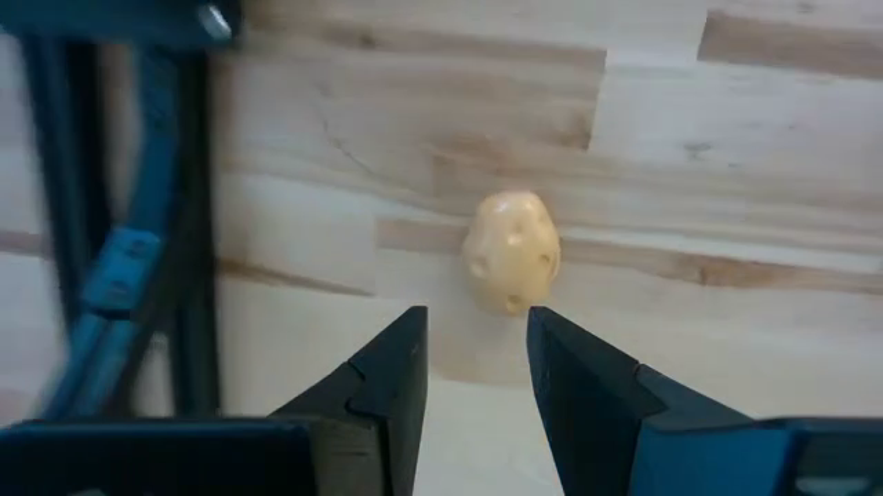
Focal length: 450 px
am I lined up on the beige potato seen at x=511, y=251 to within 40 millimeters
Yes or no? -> yes
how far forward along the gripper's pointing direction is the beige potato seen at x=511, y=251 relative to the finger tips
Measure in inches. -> roughly 3.3 inches
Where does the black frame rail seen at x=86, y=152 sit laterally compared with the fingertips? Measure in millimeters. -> 179 millimeters left
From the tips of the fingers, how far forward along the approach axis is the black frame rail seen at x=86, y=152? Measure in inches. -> roughly 4.5 inches
